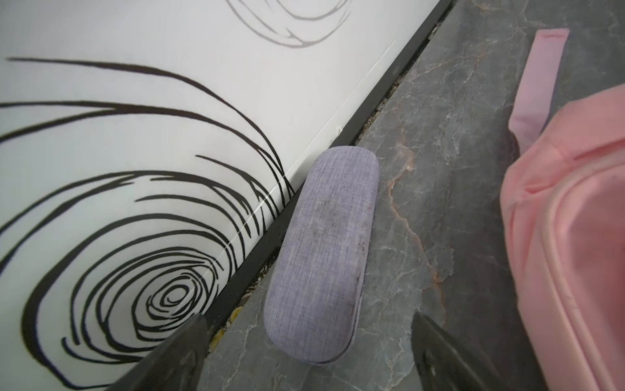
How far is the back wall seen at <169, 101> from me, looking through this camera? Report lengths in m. Its depth is about 0.142 metres.
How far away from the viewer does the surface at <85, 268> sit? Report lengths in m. About 0.139 metres from the camera.
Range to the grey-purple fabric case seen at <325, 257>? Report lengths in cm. 14.7 centimetres or so.
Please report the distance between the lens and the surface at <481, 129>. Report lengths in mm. Maybe 207 millimetres.
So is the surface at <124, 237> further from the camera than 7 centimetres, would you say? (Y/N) Y.
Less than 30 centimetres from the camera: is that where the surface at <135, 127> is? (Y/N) Y.
